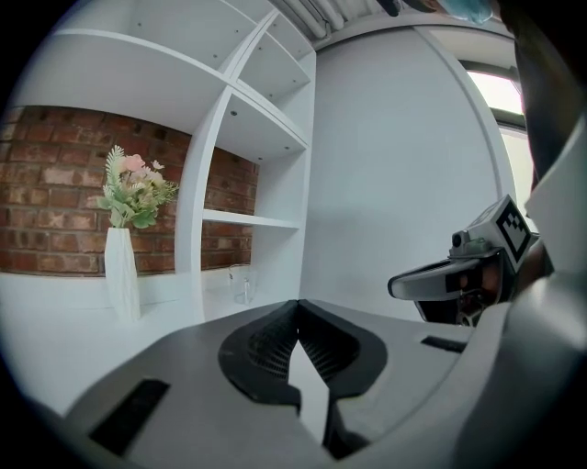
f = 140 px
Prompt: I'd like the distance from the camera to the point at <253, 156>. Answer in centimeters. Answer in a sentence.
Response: The point at <253, 156> lies at roughly 44.8 centimetres from the camera.

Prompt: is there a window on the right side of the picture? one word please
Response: yes

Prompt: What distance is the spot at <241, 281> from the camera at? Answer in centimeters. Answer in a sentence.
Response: Measured from the camera, the spot at <241, 281> is 46.5 centimetres away.

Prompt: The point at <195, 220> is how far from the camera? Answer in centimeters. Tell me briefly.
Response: The camera depth at the point at <195, 220> is 18.0 centimetres.

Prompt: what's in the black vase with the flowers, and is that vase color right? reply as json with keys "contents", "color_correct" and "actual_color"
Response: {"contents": "flowers with green leaves", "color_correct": false, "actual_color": "white"}

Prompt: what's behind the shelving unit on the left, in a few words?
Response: a reddish brick wall

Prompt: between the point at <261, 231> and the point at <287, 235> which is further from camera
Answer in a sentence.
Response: Of the point at <261, 231> and the point at <287, 235>, the more remote from the camera is the point at <261, 231>.

